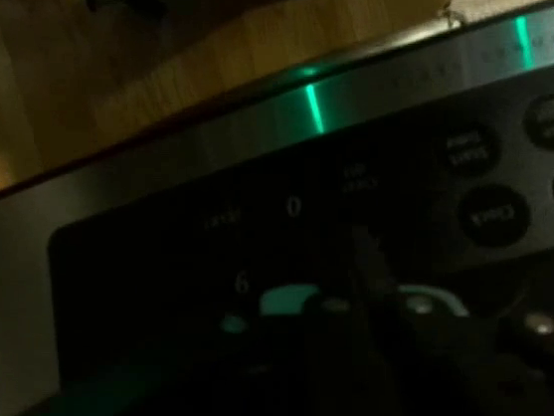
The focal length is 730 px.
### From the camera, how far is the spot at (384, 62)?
Estimated at 0.229 m.

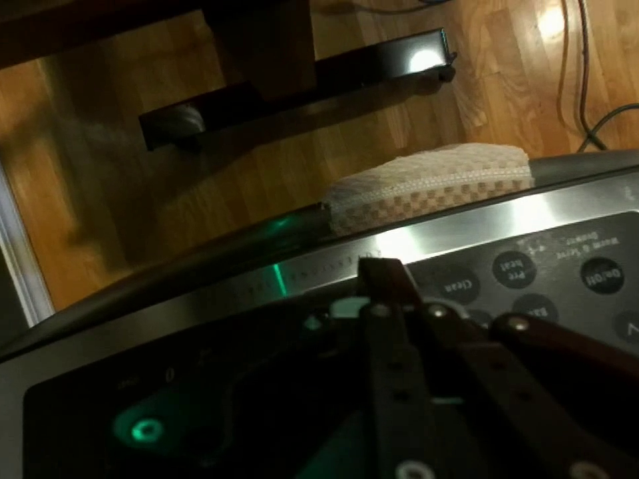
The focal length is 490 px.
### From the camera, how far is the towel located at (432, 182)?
Estimated at 0.375 m.

